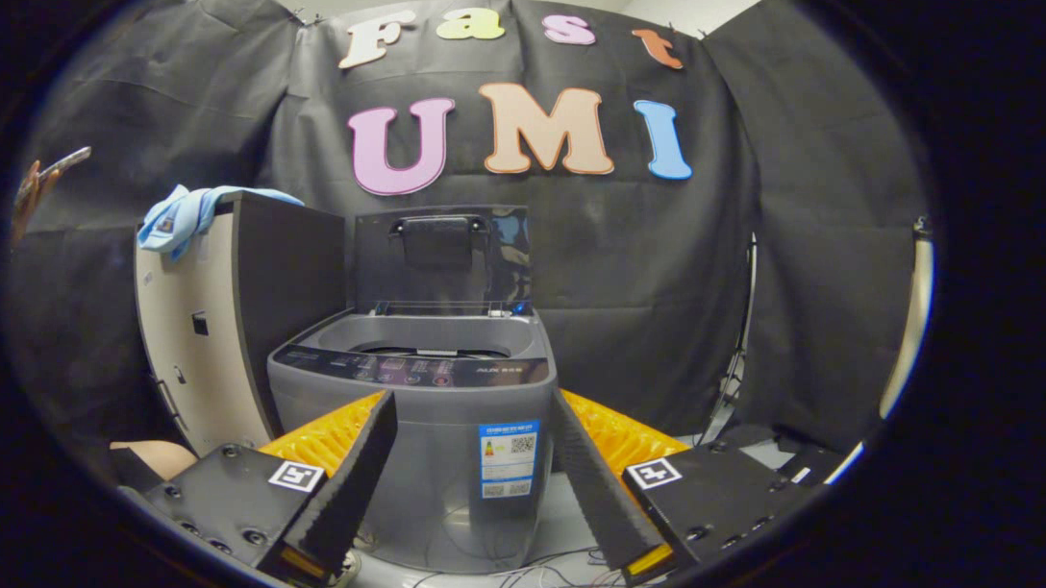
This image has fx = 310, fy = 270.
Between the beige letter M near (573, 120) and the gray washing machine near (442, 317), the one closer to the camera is the gray washing machine.
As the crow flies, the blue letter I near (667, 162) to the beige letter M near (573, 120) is 29 cm.
